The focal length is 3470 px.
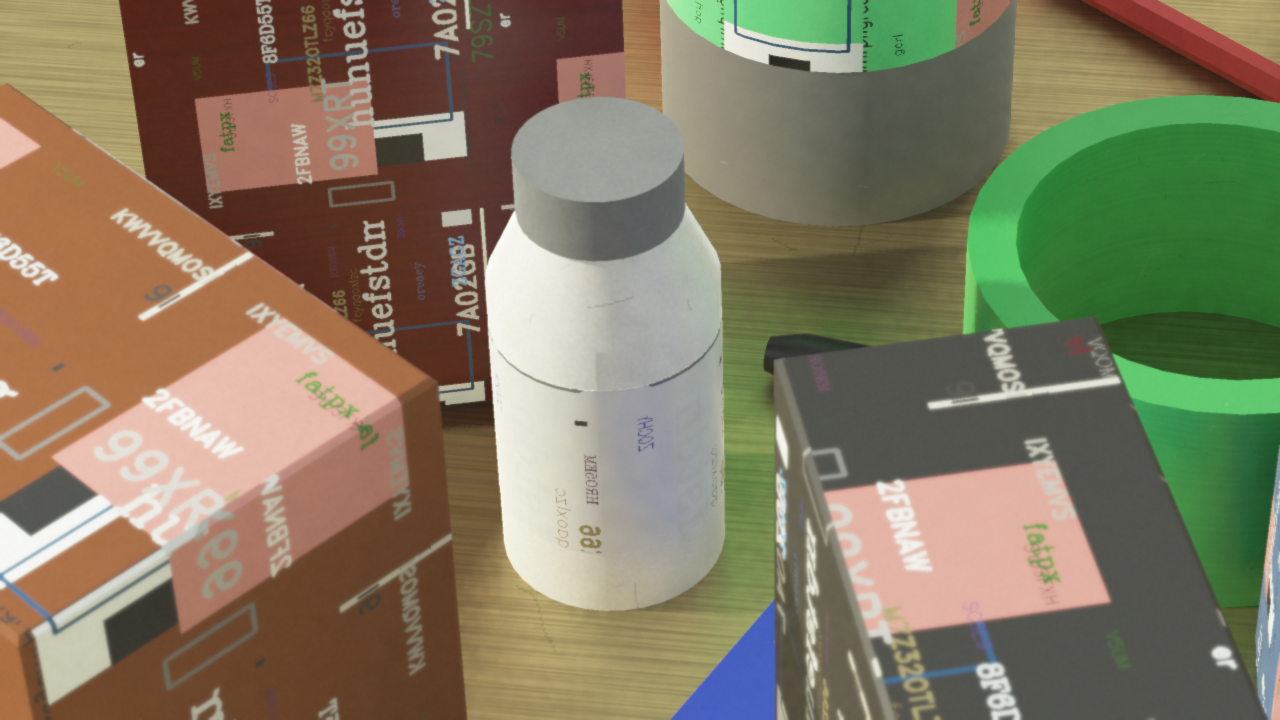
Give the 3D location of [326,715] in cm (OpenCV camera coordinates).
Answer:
(-3.9, 4.5, 43.5)

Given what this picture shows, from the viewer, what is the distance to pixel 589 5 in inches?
24.93

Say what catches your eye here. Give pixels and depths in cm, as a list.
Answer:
- bottle [606, 361]: 60.7 cm

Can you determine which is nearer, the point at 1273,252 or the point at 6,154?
the point at 6,154

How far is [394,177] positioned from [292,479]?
0.25 metres

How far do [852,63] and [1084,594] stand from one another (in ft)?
1.09

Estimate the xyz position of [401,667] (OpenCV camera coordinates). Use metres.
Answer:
(-0.030, 0.039, 0.441)

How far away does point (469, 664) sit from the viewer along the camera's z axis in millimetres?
637

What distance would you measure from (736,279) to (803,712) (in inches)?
11.71

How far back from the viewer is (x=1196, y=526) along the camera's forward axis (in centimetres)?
63.1

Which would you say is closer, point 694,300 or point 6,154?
point 6,154

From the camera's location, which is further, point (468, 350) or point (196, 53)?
point (468, 350)

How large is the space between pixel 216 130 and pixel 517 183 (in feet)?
0.23

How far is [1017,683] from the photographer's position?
1.218ft

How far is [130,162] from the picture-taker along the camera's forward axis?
2.476 feet

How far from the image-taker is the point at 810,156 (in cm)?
72.0

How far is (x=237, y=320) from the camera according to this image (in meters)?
0.43

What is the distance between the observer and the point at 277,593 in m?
0.42
